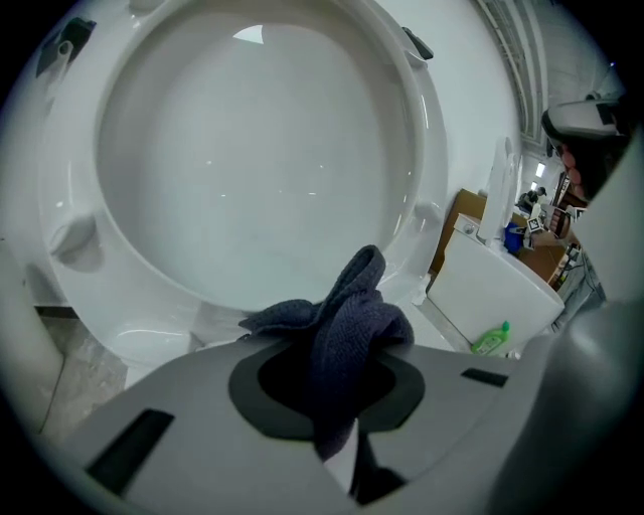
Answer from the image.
What is the depth value of the dark blue cloth at 348,322? Give it in centimetres. Tell me briefly.
Roughly 8.0 cm.
I want to know how far the spot at 397,202 is from the camera. Give it in centimetres. Tell me briefly.
Somewhere near 16.4 cm.
For this image, determine the depth of the spot at 408,198. Give it in centimetres. Tell me briefly.
Maybe 16.8 cm.
How far does the camera sit from the spot at 372,220? Give it in centimetres. Tell me briefly.
That's 16.2 cm.
What's the depth to the spot at 328,245? Give it in centimetres. Tell me briefly.
15.0 cm from the camera.
Depth reading at the spot at 335,252? Give it in centimetres. Tell me briefly.
Roughly 15.6 cm.
